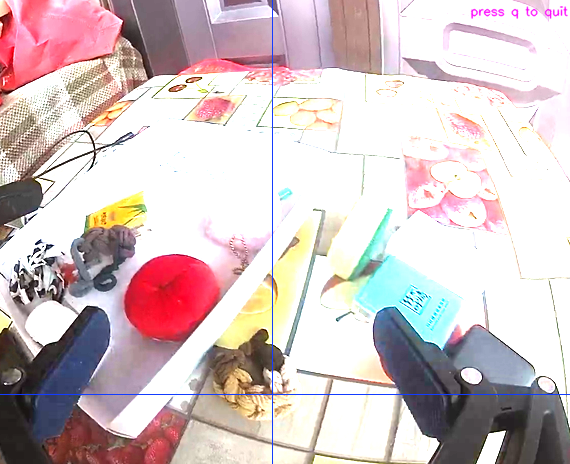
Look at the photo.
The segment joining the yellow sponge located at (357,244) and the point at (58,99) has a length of 67.6 centimeters.
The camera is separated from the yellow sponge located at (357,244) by 22.7 centimeters.
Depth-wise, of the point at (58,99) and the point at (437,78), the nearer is the point at (58,99).
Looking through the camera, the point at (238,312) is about 23.6 centimeters away.
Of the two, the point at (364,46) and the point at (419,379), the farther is the point at (364,46).
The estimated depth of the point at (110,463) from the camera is 15.0 centimeters.
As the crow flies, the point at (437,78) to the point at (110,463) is 97.2 centimeters.
